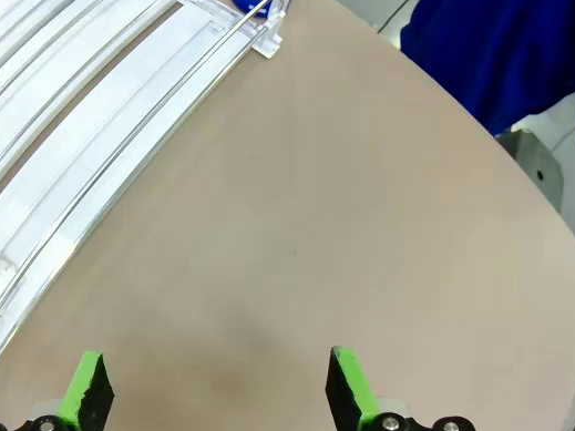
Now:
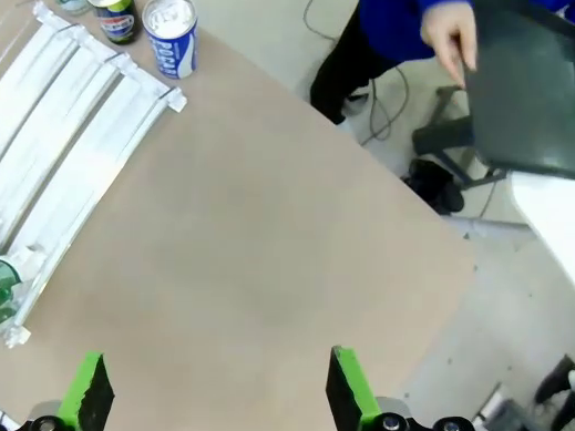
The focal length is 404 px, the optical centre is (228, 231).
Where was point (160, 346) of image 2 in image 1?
out of view
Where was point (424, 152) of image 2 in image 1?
hidden
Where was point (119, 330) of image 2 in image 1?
[157, 430]
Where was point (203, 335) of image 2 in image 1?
[315, 427]
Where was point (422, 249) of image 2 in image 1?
[559, 270]
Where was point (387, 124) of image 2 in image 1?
hidden
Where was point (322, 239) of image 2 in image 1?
[471, 257]
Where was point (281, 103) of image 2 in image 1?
[399, 71]
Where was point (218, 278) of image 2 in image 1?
[342, 324]
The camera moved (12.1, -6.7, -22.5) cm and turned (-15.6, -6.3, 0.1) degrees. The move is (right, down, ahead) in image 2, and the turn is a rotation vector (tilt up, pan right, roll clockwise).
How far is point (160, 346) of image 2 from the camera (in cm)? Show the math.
Same point in image 1: out of view, so can't triangulate
Depth by eye ≈ 49.3 cm
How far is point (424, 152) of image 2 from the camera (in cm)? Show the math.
Same point in image 1: hidden, so can't triangulate
Depth by eye ≈ 135.8 cm
